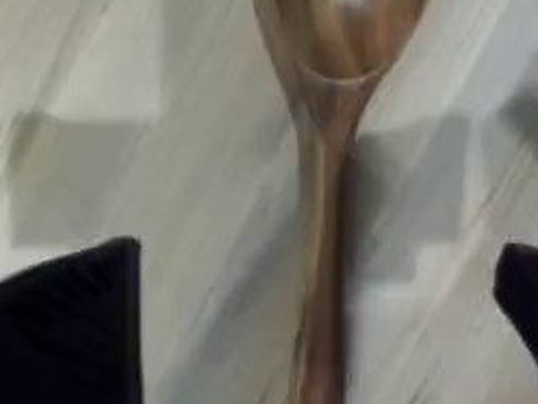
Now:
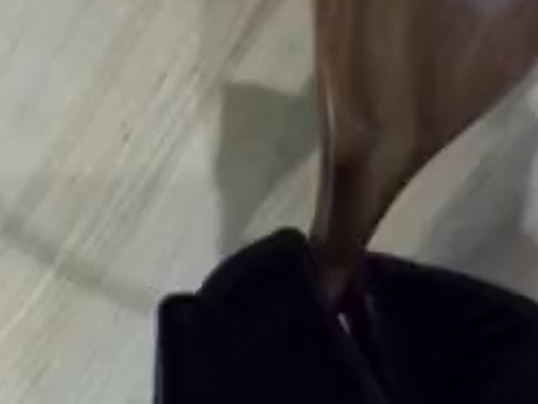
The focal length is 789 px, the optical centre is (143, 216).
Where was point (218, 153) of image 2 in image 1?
[29, 209]
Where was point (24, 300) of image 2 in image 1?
out of view
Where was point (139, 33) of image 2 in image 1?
out of view
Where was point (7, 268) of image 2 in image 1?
out of view
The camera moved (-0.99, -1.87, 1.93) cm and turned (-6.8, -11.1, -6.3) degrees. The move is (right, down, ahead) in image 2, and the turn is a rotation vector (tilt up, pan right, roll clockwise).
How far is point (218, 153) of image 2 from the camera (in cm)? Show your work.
Match in image 1: (29, 209)
Lens distortion: small
Without the rotation = (29, 209) rotated by (6.8, 11.1, 6.3) degrees = (189, 111)
Parallax in y = 111 - 153 = -42 px
Pixels from centre = 111 - 216 = -105 px
Depth = (focal length · move down - pixels from centre · move ahead) / parallax = (789 · (-1.87) - (-105) · 1.93) / (-42) = (-1475.43 - (-202.65)) / (-42) = -1272.78 / (-42) = 30.3 cm
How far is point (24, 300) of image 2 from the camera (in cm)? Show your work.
Match in image 1: out of view, so can't triangulate
Depth ≈ 32.5 cm
